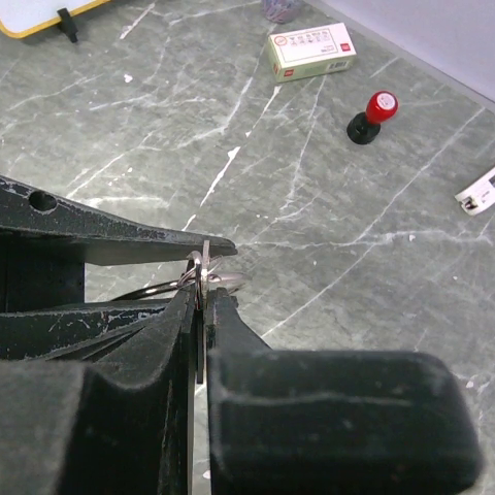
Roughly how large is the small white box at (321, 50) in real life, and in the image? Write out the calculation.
True size ≈ 11.7 cm
Edge pixels: (270, 59), (352, 45)
Size in the image = sqrt((352 - 270)^2 + (59 - 45)^2) = 83 px
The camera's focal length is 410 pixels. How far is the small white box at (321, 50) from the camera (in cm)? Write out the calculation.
Distance = focal length * true size / size in the image = 410 * 11.7 / 83 = 57.8 cm
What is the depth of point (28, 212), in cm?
14.0
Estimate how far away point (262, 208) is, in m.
0.525
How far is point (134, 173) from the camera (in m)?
0.518
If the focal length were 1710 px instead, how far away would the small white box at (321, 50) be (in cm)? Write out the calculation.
Distance = focal length * true size / size in the image = 1710 * 11.7 / 83 = 241.0 cm
